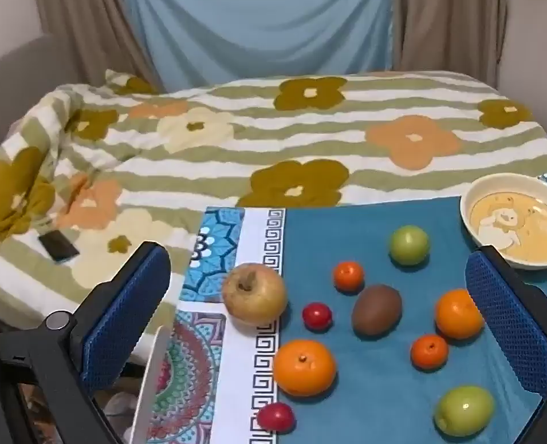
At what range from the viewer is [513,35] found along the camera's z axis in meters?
1.10

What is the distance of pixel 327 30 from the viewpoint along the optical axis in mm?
1475

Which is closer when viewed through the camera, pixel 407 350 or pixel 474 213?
pixel 407 350

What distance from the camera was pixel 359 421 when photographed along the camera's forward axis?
0.987 ft

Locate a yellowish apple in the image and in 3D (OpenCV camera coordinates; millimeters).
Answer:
[255,292], at (-20, 75, 370)

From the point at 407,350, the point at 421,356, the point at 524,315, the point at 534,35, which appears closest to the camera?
the point at 524,315

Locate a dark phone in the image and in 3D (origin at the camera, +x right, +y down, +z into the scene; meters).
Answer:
(59, 245), at (-0.557, 0.089, 0.800)

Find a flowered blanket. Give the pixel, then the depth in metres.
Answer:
(294, 139), 1.046 metres

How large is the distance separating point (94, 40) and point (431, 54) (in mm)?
1660

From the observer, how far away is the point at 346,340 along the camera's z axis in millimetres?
373

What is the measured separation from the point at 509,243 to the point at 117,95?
60.11 inches

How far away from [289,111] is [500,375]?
1.06m

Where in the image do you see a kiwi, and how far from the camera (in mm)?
(377, 309), 359 mm

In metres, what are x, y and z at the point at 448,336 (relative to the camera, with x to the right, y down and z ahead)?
(0.187, 0.138, 0.347)

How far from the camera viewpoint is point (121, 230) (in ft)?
2.75

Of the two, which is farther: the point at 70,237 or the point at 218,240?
the point at 70,237

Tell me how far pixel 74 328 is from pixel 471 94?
1413mm

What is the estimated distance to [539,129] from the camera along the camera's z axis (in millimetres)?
845

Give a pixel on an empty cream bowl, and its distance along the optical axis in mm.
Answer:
(523, 222), 435 mm

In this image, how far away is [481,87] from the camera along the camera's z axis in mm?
1190

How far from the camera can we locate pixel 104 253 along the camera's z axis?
0.77m

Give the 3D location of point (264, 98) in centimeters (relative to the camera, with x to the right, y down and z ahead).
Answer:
(-4.0, -46.3, 127.0)
